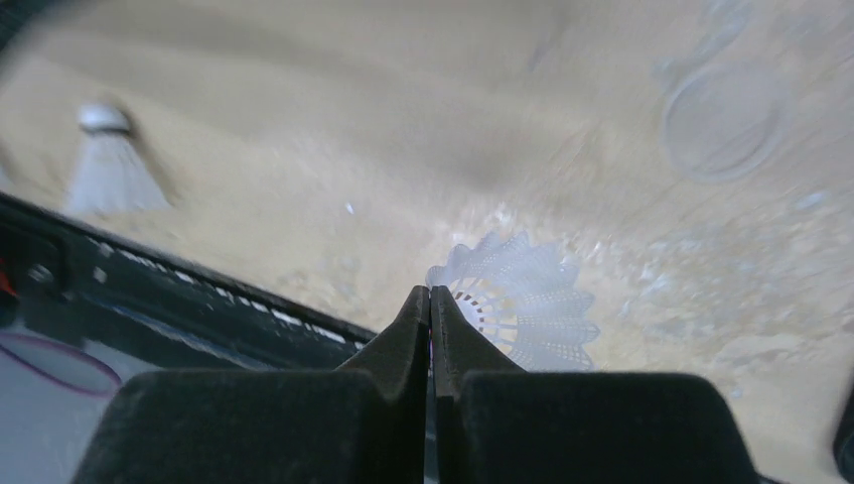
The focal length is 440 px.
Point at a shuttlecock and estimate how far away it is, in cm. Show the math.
Location: (508, 279)
Edges: (473, 249), (585, 351)
Size in pixels = √((585 − 473)² + (351 − 249)²) = 151 px
Actual size ≈ 11.6 cm
Depth = focal length × actual size ÷ size in pixels = 440 × 11.6 ÷ 151 = 33.8 cm
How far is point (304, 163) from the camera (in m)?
0.32
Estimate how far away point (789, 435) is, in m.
0.33
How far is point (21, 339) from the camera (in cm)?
43.4
